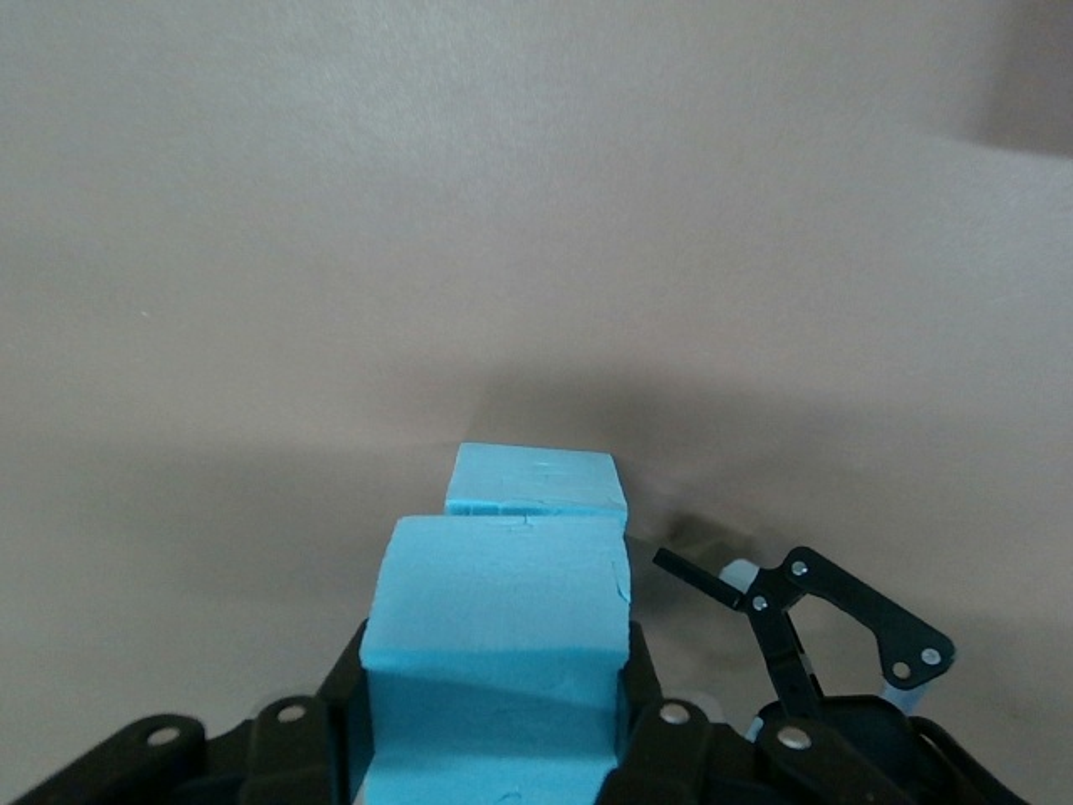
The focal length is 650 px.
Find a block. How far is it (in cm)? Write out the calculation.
Location: (500, 478)
Opposite edges: (453, 477), (621, 489)
Size in pixels = √((621 − 453)² + (489 − 477)²) = 168 px
Physical size ≈ 6.0 cm
Distance from the camera = focal length × physical size ÷ size in pixels = 650 × 6.0 ÷ 168 = 23.2 cm
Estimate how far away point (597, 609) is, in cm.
15.0
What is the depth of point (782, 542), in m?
0.280
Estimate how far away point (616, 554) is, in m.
0.169
